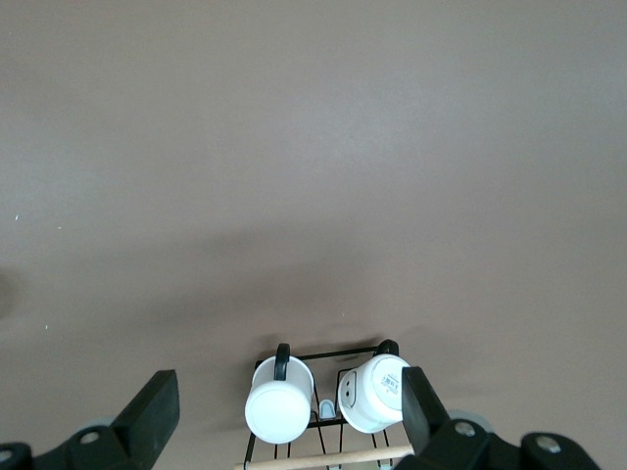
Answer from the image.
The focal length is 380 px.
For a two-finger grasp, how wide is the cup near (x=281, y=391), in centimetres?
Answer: 7.1 cm
